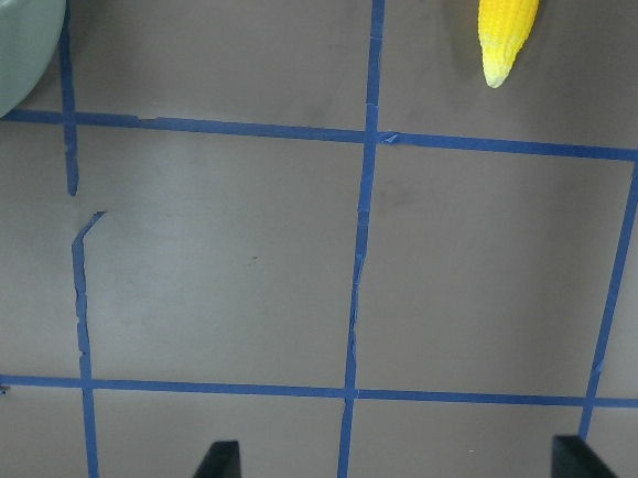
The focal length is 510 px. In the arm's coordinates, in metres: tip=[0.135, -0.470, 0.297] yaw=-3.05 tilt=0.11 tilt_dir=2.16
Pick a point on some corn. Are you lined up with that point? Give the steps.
Corn: at (505, 21)
Spot straight below the gripper: (352, 263)
Offset right in the picture ~ 0.115 m
Offset up in the picture ~ 0.186 m
Picture right, in the arm's axes = (cos(yaw), sin(yaw)) = (cos(-3.05), sin(-3.05)) = (-0.996, -0.091)
Picture up, in the arm's axes = (-sin(yaw), cos(yaw)) = (0.091, -0.996)
Move = offset right * picture right + offset up * picture up = 0.115 * (-0.996, -0.091) + 0.186 * (0.091, -0.996) = (-0.098, -0.196) m
Target = tip + move = (0.135, -0.470) + (-0.098, -0.196) = (0.037, -0.666) m
Length of the move = sqrt((-0.098)**2 + (-0.196)**2) = 0.219 m
Lined up (within 0.02 m)? 0.219 >= 0.02, so no
